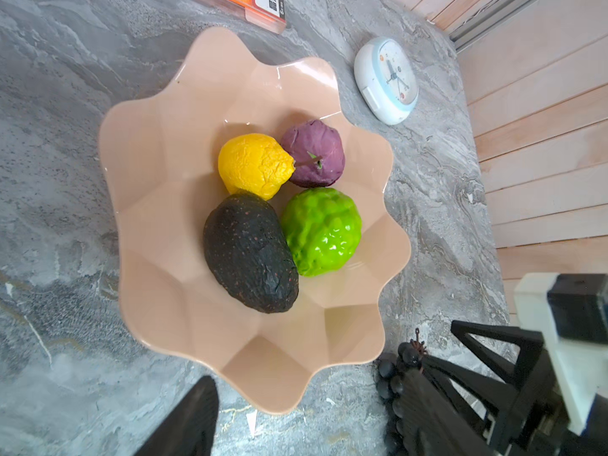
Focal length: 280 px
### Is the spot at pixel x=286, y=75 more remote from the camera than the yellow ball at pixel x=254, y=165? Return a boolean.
true

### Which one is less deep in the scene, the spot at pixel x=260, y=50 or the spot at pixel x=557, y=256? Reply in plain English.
the spot at pixel x=260, y=50

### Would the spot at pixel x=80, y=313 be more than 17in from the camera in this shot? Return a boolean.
false

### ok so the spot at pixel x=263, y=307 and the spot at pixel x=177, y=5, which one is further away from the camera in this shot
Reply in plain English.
That would be the spot at pixel x=177, y=5.

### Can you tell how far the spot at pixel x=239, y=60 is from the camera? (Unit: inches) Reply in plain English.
About 8.4in from the camera.

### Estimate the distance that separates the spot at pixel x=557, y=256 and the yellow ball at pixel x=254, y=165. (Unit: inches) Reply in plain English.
Roughly 25.4in.

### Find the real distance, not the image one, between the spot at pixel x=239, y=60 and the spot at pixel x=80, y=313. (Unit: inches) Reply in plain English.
Around 7.6in.

